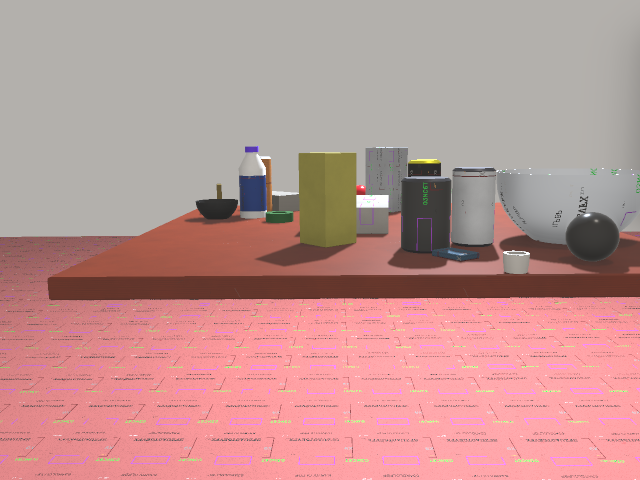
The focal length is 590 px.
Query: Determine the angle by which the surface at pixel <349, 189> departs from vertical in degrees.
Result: ~0°.
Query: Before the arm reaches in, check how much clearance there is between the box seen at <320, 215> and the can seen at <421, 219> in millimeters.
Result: ~86 mm.
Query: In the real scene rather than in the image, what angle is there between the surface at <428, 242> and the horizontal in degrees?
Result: ~90°.
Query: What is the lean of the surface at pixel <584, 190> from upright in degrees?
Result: ~6°.
